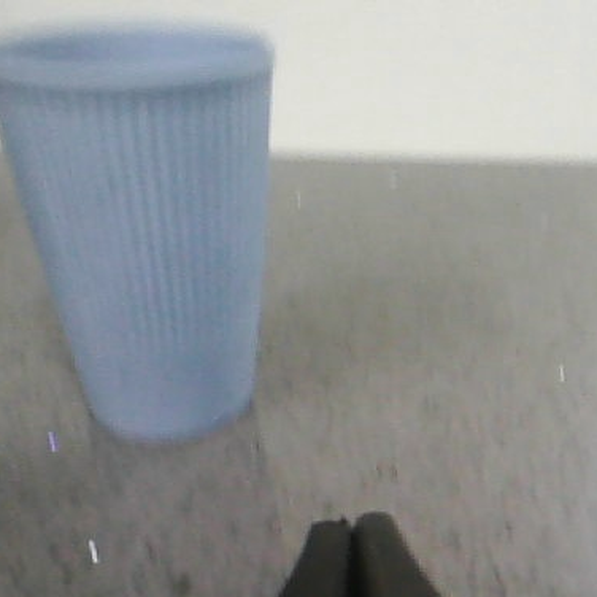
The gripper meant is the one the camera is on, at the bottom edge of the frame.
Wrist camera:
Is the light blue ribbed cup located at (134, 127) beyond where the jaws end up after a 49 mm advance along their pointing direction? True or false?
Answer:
True
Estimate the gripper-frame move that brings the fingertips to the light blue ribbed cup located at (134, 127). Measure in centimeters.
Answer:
left 5.4, up 5.8, forward 10.3
